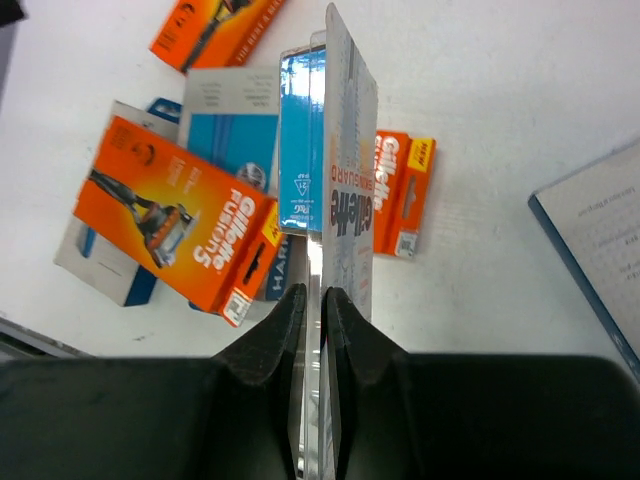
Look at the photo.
(1) is the small orange Gillette box at (201, 229) too wide for a gripper opening of 1.7 inches?
Solution: yes
(2) To bring the small orange Gillette box at (201, 229) over to the orange pack at (205, 34), does the robot need to move it down or up in the image?
Solution: up
(3) For horizontal centring in the photo, must the orange pack at (205, 34) travel left or right?
Solution: right
